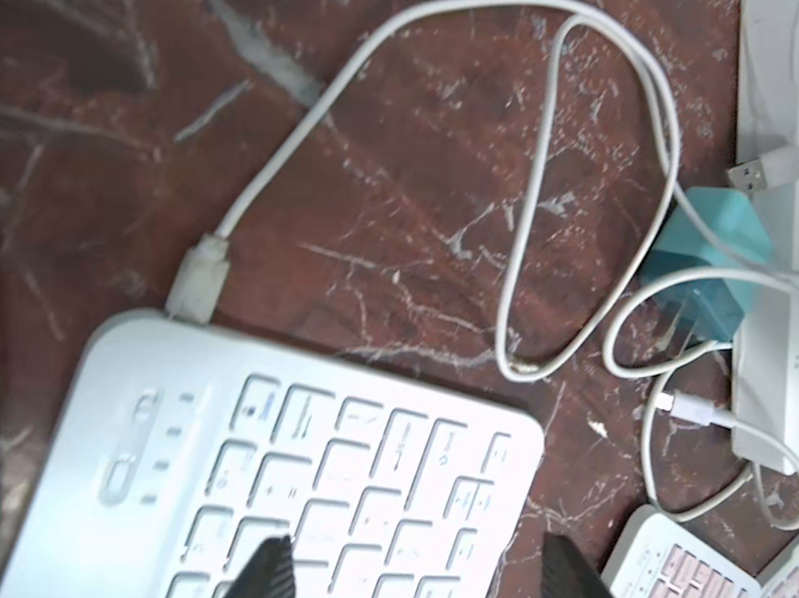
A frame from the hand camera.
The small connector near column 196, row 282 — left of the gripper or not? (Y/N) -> Y
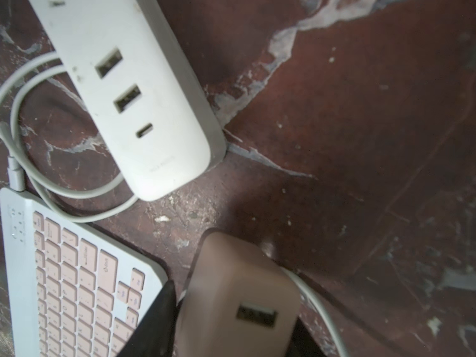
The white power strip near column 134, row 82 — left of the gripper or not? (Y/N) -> Y
